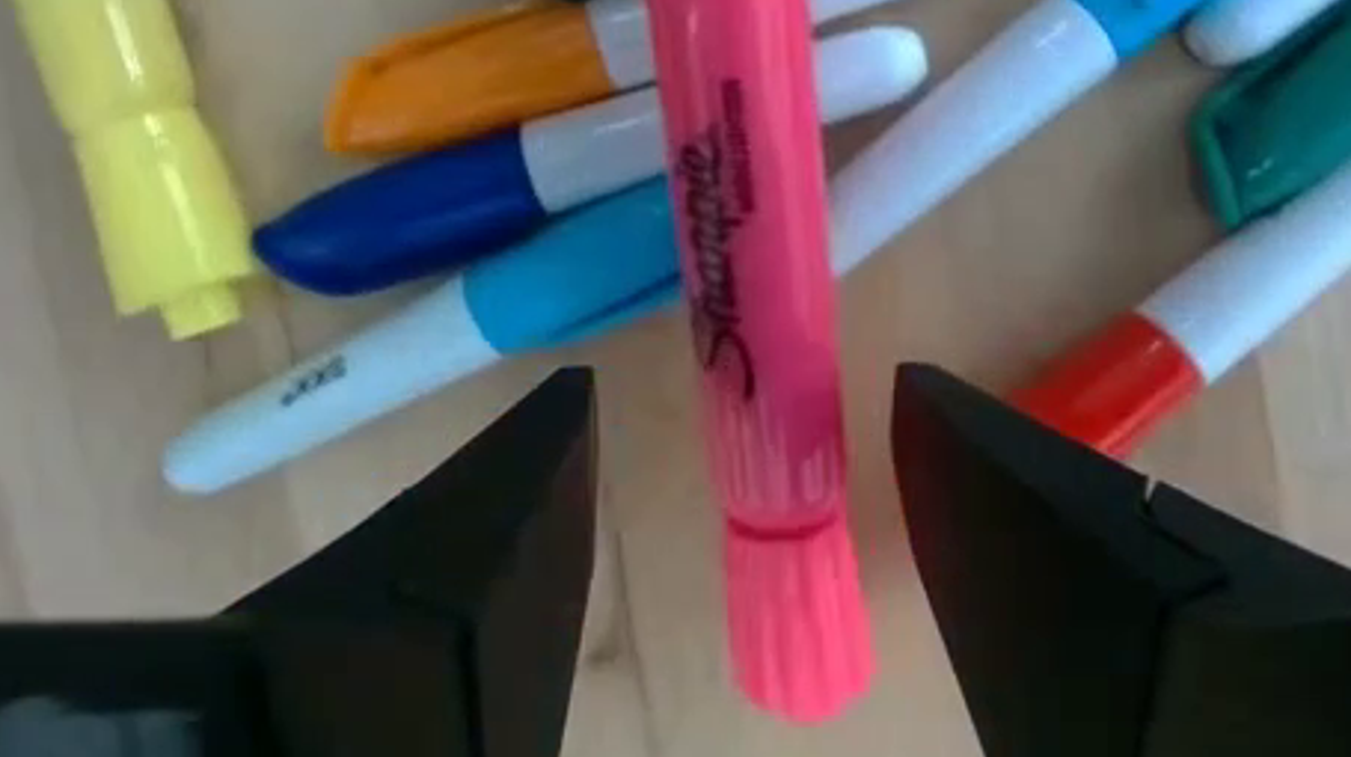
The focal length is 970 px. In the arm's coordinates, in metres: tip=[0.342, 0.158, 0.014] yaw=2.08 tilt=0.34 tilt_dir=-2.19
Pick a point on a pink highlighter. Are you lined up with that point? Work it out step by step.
Pink highlighter: at (725, 289)
Where the gripper would land: (768, 413)
Offset right in the picture ≈ -0.005 m
Offset up in the picture ≈ 0.014 m
Picture right, in the arm's axes = (cos(yaw), sin(yaw)) = (cos(2.08), sin(2.08)) = (-0.487, 0.873)
Picture up, in the arm's axes = (-sin(yaw), cos(yaw)) = (-0.873, -0.487)
Move = offset right × picture right + offset up × picture up = -0.005 × (-0.487, 0.873) + 0.014 × (-0.873, -0.487) = (-0.010, -0.011) m
New position = tip + move = (0.342, 0.158) + (-0.010, -0.011) = (0.332, 0.147) m
Length of the move = √((-0.010)² + (-0.011)²) = 0.015 m
Lined up (within 0.02 m)? 0.015 < 0.02, so yes
